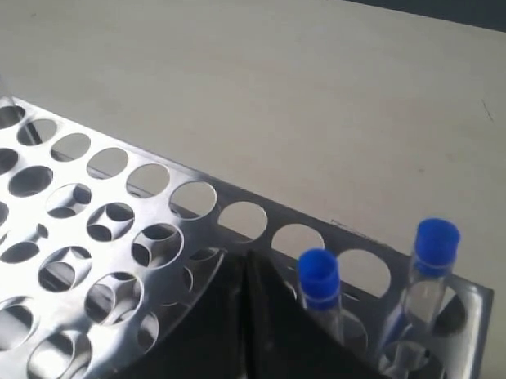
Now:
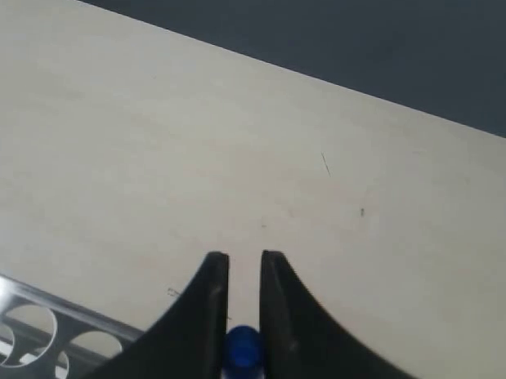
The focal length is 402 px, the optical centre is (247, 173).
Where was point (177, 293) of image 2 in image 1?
[339, 227]
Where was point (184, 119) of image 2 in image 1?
[331, 76]
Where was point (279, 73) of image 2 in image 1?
[428, 24]
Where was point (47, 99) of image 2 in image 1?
[210, 65]
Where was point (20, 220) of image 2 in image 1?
[200, 162]
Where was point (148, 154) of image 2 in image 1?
[300, 108]
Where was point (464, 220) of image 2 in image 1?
out of view
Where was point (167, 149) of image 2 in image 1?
[317, 103]
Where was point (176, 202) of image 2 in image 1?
[330, 149]
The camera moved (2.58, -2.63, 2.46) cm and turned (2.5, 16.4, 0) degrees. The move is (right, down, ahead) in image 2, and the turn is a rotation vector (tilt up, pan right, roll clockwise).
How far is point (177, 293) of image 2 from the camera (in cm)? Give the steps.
Match in image 1: (339, 227)
Lens distortion: small
Without the rotation = (339, 227) rotated by (-2.5, -16.4, 0) degrees = (223, 244)
Shift in y = 244 - 293 = -49 px
Pixels from centre = 244 - 173 = 71 px
Depth = (focal length · move down - pixels from centre · move ahead) / shift = (402 · (-2.63) - 71 · 2.46) / (-49) = (-1057.26 - 174.66) / (-49) = -1231.92 / (-49) = 25.1 cm
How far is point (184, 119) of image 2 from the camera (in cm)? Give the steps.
Match in image 1: (331, 76)
Lens distortion: small
Without the rotation = (331, 76) rotated by (-2.5, -16.4, 0) degrees = (214, 96)
Shift in x = 214 - 184 = 30 px
Pixels from centre = 214 - 247 = -33 px
Depth = (focal length · move right - pixels from centre · move ahead) / shift = (402 · 2.58 - (-33) · 2.46) / 30 = (1037.16 - (-81.18)) / 30 = 1118.34 / 30 = 37.3 cm
